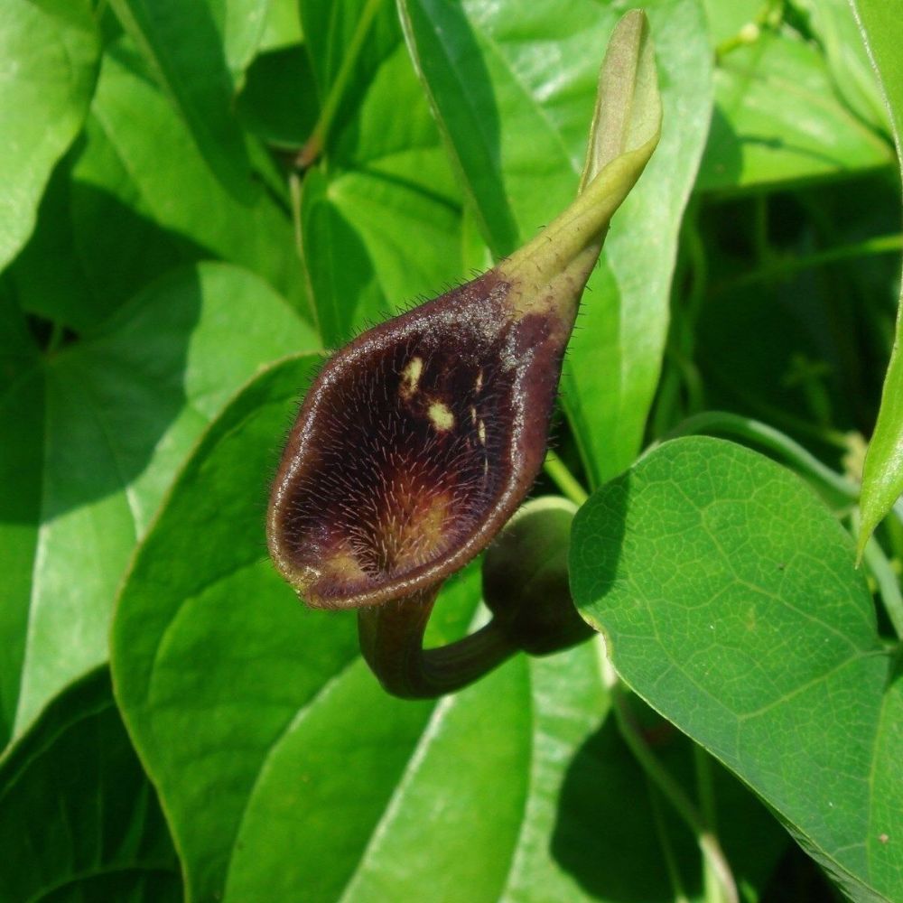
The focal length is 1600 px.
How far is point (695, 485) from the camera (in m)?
0.12
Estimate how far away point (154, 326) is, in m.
0.16
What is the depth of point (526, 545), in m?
0.13
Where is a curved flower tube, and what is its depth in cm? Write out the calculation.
Pixel: (451, 417)
Opposite edges: (343, 607), (646, 27)
Span in the image = sqrt((646 - 343)^2 + (607 - 27)^2) = 654 px
Real span ≈ 4.6 cm
Depth = focal length * real span / span in the image = 1600 * 4.6 / 654 = 11.3 cm
